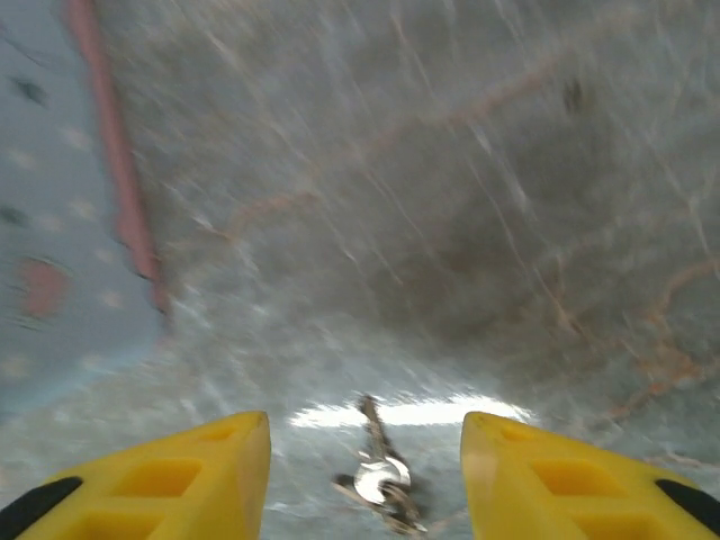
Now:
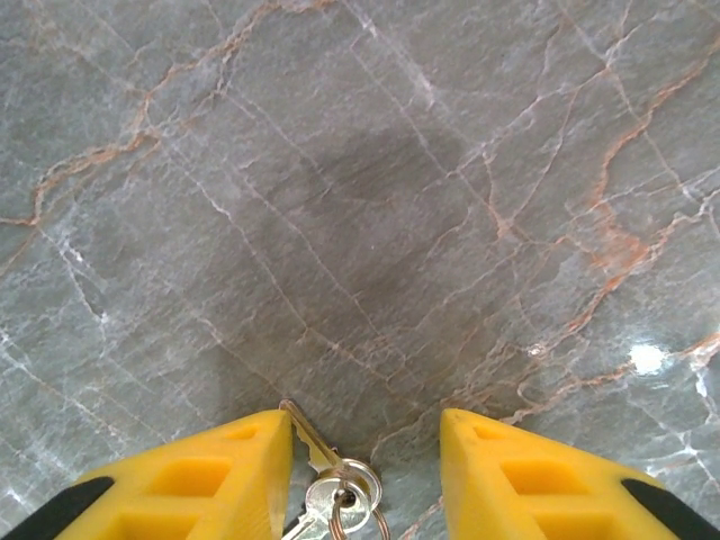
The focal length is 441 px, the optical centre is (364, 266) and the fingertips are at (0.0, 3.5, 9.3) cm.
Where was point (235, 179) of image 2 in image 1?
[362, 236]
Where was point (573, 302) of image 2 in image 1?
[614, 393]
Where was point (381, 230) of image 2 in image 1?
[463, 298]
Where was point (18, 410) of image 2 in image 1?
[200, 352]
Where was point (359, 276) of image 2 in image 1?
[439, 327]
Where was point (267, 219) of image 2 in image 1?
[379, 269]
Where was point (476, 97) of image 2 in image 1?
[561, 211]
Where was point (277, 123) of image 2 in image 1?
[400, 202]
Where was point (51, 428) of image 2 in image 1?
[216, 370]
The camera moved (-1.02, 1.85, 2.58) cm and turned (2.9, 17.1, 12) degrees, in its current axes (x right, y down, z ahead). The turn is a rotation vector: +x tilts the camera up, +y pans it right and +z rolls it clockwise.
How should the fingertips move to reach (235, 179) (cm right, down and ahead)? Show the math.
In image 1: (362, 236)
Lens distortion: small
Corrected for the turn = (362, 236) rotated by (-2.9, -17.1, -12) degrees = (223, 273)
Disparity in y = 273 − 179 = 94 px
Pixels from centre = 273 − 266 = 7 px
Depth = (focal length × move down − pixels from centre × move ahead) ÷ disparity = (441 × 1.85 − 7 × 2.58) ÷ 94 = (815.85 − 18.06) ÷ 94 = 797.79 ÷ 94 = 8.5 cm
Right of the camera = (x − centre x) × depth ÷ focal length = (235 − 364) × 8.5 ÷ 441 = -2.5 cm
Down from the camera = (y − centre y) × depth ÷ focal length = (179 − 266) × 8.5 ÷ 441 = -1.7 cm
From the fingertips = (right, down, depth) − fingertips = (-2.5, -1.7, 8.5) − (0.0, 3.5, 9.3) = (-2.5, -5.2, -0.8) cm
Between the fingers? no
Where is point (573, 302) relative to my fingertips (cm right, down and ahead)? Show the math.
In image 1: (614, 393)
Lens distortion: small
Corrected for the turn = (614, 393) rotated by (-2.9, -17.1, -12) degrees = (484, 365)
Disparity in x = 484 − 573 = -89 px
Pixels from centre = 484 − 364 = 120 px
Depth = (focal length × move right − pixels from centre × move ahead) ÷ disparity = (441 × (-1.02) − 120 × 2.58) ÷ (-89) = (-449.82 − 309.6) ÷ (-89) = -759.42 ÷ (-89) = 8.5 cm
Right of the camera = (x − centre x) × depth ÷ focal length = (573 − 364) × 8.5 ÷ 441 = 4.0 cm
Down from the camera = (y − centre y) × depth ÷ focal length = (302 − 266) × 8.5 ÷ 441 = 0.7 cm
From the fingertips = (right, down, depth) − fingertips = (4.0, 0.7, 8.5) − (0.0, 3.5, 9.3) = (4.0, -2.8, -0.8) cm
Between the fingers? no
